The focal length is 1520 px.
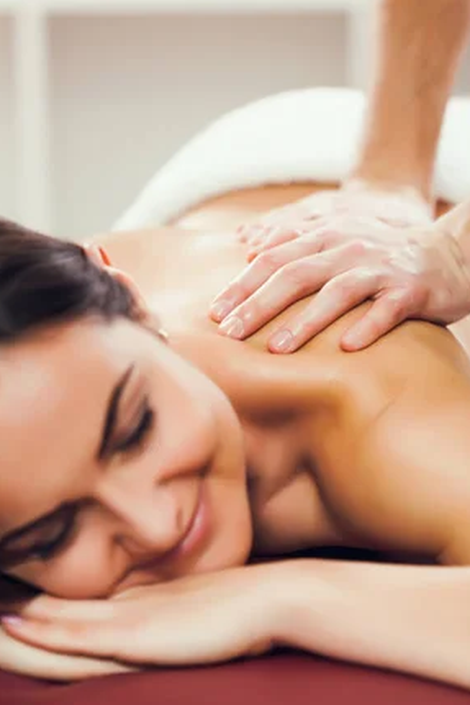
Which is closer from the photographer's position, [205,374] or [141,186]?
[205,374]

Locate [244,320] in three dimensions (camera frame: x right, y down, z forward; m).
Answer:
(0.01, -0.03, 1.55)

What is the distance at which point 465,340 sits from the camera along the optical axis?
1831 millimetres

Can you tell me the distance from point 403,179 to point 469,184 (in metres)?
0.18

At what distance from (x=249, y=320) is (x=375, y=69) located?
0.75 meters

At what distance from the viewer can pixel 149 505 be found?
1.23m

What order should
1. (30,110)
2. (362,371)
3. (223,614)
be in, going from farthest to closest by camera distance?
(30,110)
(362,371)
(223,614)

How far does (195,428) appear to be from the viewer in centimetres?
129

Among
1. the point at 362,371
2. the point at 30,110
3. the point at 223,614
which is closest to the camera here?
the point at 223,614

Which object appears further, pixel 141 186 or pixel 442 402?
pixel 141 186

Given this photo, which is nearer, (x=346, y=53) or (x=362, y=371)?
(x=362, y=371)

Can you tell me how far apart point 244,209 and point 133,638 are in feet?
3.44

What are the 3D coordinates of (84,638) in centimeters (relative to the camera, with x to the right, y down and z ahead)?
(-12, 24, 125)

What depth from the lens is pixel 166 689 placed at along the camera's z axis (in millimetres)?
1182

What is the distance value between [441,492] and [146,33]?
3.01 meters

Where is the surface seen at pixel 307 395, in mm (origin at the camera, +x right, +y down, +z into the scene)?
(70, 42, 1476)

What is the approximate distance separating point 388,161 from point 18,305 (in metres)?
0.93

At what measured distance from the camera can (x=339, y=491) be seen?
146 centimetres

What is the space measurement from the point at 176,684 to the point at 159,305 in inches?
23.5

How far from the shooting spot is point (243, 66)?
417 centimetres

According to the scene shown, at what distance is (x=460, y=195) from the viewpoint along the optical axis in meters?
2.18

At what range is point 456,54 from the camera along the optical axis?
7.26 feet

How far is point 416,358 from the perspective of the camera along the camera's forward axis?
1489 millimetres
